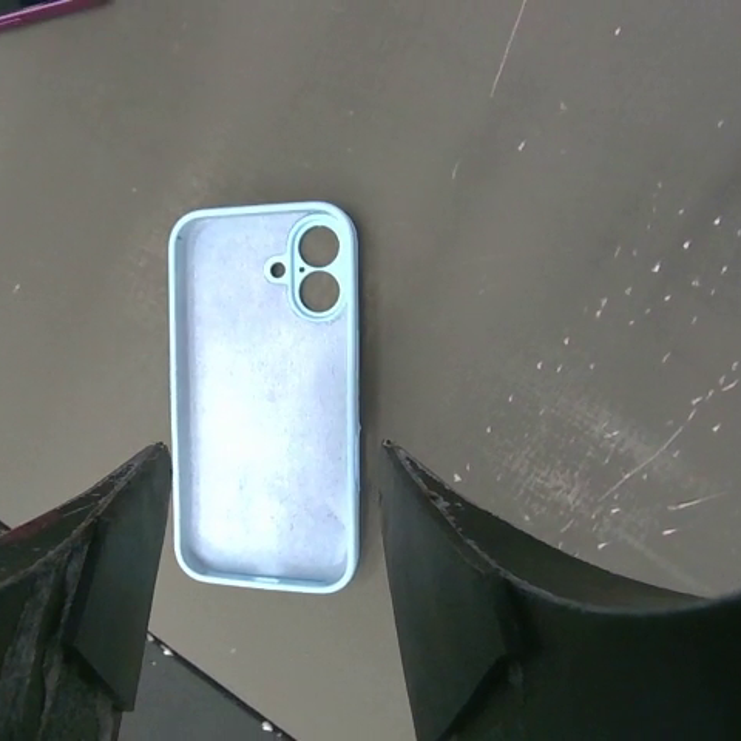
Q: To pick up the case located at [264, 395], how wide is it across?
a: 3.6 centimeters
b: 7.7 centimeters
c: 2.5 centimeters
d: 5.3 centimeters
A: b
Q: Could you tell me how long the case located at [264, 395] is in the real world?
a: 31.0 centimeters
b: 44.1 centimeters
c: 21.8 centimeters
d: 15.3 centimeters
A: d
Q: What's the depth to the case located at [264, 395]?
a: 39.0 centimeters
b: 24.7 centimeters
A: b
